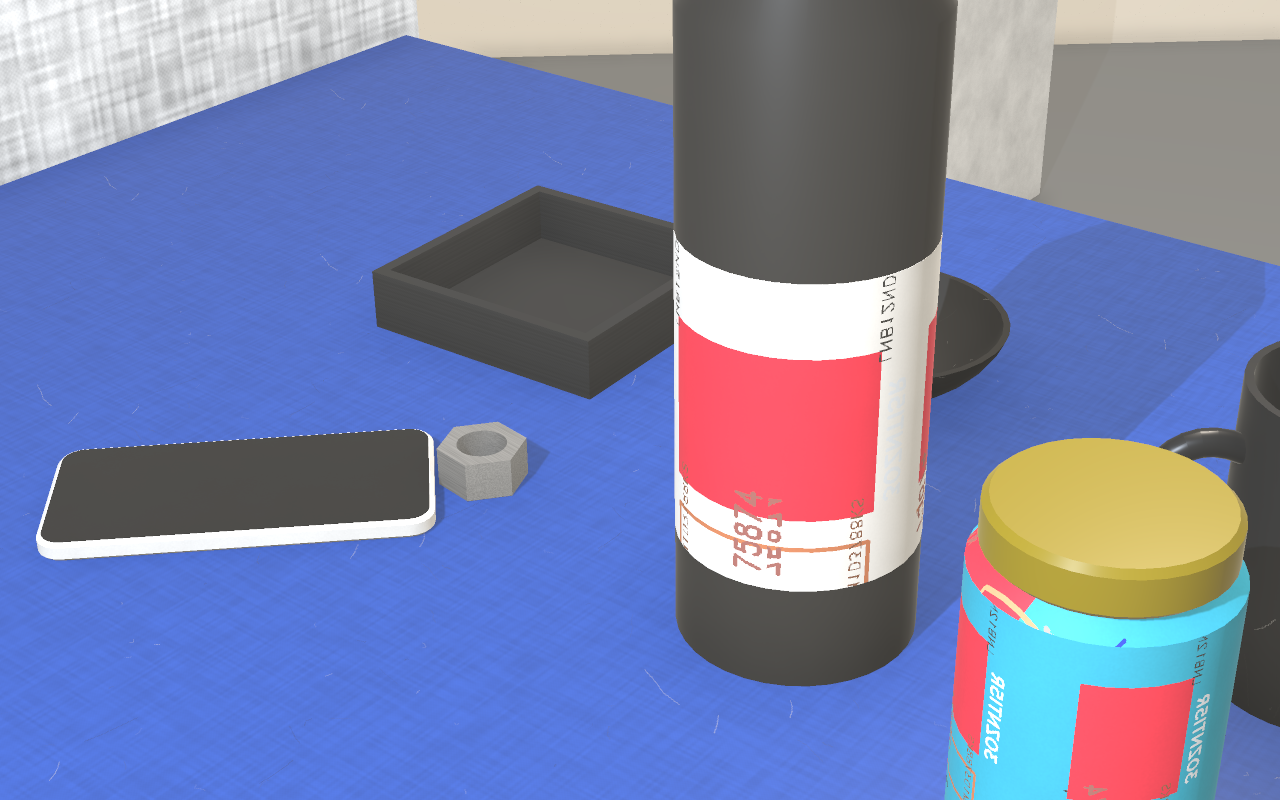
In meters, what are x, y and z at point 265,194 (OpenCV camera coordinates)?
(-0.205, -0.113, 1.066)

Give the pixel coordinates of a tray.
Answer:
(543, 278)

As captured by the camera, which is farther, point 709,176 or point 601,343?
point 601,343

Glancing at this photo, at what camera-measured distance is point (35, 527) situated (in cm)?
77.3

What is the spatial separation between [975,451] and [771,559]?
19.1 cm

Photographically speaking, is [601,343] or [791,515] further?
[601,343]

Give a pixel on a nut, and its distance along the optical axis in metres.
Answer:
(482,461), 0.780 metres

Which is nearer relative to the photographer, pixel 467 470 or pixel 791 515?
pixel 791 515

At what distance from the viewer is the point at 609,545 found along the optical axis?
75.7 centimetres

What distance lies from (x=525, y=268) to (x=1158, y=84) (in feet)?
8.752

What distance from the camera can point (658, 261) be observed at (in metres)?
0.962

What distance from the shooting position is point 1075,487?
50.6cm

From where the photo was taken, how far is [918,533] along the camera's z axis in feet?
2.228

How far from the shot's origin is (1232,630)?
491 mm

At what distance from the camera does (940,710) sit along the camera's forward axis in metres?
0.665

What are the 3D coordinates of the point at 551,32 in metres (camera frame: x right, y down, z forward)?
(-0.162, -0.673, 3.560)

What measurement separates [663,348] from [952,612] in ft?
0.768

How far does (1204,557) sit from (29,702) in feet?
1.338

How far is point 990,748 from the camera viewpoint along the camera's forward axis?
20.23 inches
